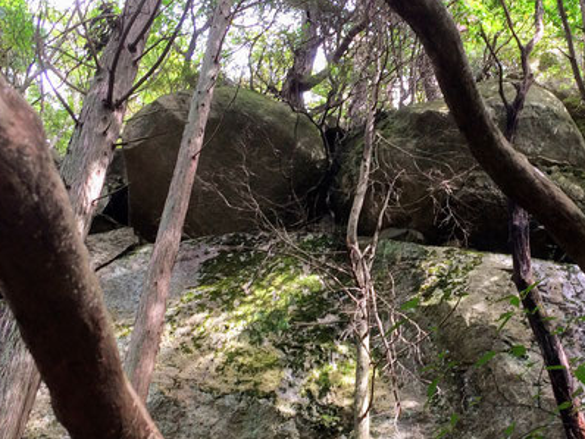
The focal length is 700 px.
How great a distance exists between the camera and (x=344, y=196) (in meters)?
9.04

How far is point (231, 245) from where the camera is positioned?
915cm

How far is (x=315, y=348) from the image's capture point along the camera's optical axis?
298 inches

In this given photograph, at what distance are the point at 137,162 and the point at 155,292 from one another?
333 cm

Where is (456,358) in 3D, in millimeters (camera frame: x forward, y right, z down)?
(6766, 1641, 1388)

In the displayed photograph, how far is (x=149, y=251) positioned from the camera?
9268mm

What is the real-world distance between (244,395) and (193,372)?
0.63 metres

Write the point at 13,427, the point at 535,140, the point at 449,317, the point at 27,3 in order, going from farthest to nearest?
1. the point at 27,3
2. the point at 535,140
3. the point at 449,317
4. the point at 13,427

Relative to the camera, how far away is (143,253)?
365 inches

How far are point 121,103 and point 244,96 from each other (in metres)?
3.86

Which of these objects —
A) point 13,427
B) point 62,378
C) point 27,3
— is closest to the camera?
point 62,378

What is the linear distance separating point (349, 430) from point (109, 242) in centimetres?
450

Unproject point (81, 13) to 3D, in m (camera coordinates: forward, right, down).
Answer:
(12.08, -3.42, -3.41)

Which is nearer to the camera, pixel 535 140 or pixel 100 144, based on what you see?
pixel 100 144

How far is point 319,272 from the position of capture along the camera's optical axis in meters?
7.84

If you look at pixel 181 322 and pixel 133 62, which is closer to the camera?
pixel 133 62

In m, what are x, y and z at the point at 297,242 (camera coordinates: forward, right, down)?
(8.77, 0.10, 0.29)

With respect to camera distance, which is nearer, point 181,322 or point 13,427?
point 13,427

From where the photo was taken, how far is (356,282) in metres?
7.23

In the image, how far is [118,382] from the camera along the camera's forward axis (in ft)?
4.99

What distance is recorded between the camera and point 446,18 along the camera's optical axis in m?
2.10

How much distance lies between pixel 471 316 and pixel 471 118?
5.15m

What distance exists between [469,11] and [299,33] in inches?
97.1
